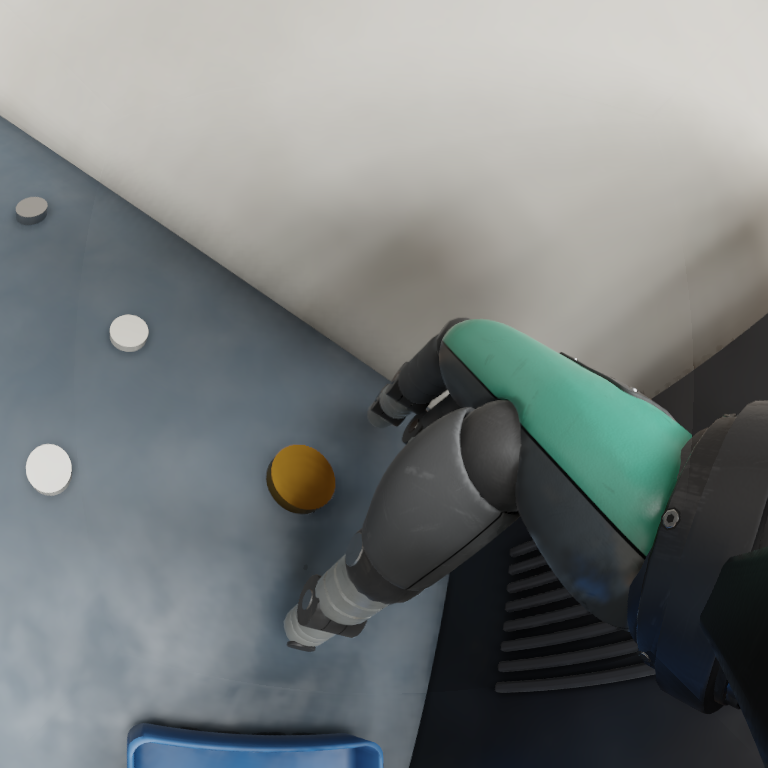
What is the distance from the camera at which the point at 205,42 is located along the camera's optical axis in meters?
0.17

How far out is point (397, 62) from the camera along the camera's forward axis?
0.17m

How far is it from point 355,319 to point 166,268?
15.5 centimetres

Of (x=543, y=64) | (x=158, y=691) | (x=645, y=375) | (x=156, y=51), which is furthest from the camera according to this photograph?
(x=645, y=375)

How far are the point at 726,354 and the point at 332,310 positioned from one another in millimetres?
272

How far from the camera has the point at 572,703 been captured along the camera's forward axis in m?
0.12

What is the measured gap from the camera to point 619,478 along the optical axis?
64mm

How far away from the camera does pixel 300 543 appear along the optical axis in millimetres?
212

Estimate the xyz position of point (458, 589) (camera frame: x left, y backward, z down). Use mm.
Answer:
(-50, -238, 139)

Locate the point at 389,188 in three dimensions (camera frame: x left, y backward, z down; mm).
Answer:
(-4, -231, -125)

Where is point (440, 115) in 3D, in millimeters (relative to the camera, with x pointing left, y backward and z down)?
(-33, -192, -157)

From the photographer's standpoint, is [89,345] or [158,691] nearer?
[158,691]

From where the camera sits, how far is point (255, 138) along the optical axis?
0.727 feet

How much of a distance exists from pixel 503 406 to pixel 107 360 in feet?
0.73

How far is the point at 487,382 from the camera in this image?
11.0 cm

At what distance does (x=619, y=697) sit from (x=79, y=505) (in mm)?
262

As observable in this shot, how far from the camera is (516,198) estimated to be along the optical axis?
8.48 inches

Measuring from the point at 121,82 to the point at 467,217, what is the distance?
0.29 metres

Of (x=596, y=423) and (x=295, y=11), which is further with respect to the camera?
(x=295, y=11)

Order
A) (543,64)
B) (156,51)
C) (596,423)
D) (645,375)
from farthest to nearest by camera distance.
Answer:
(645,375)
(156,51)
(543,64)
(596,423)

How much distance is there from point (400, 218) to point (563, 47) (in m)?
0.15

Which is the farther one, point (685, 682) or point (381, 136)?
point (381, 136)

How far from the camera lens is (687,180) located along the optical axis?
0.17m
